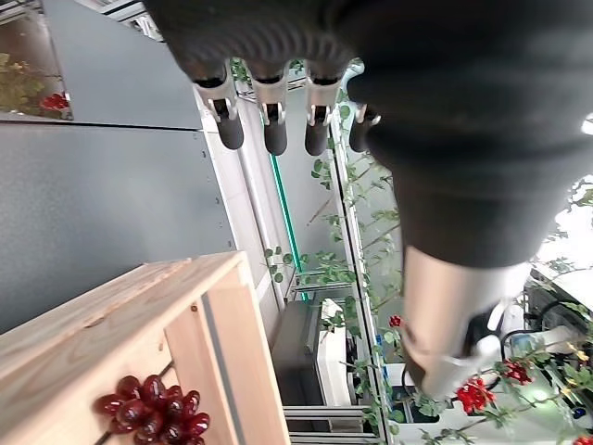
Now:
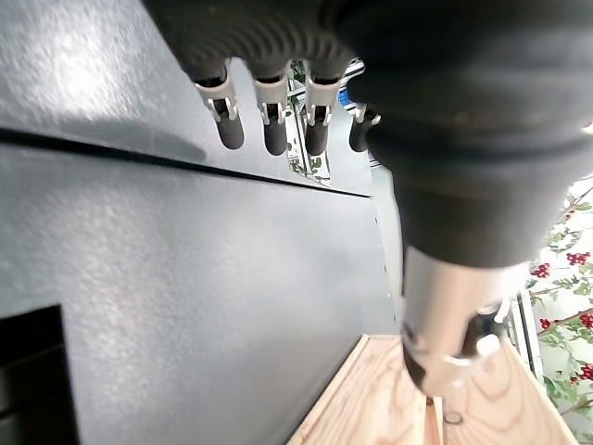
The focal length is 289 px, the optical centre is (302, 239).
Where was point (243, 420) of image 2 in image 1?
out of view
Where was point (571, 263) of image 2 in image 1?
hidden
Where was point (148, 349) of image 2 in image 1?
out of view
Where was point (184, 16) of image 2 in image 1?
on the gripper
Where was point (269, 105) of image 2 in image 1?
on the gripper
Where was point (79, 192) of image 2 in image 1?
out of view
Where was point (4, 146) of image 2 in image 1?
out of view
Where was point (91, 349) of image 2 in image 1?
out of view
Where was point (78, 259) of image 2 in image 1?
out of view
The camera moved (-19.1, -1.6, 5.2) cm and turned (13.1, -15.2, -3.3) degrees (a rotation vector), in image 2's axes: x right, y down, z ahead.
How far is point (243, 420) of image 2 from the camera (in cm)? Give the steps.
Match in image 1: out of view, so can't triangulate
Depth by eye ≈ 17.5 cm
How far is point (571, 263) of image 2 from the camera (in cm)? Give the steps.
Match in image 1: hidden, so can't triangulate
Depth by eye ≈ 96.6 cm
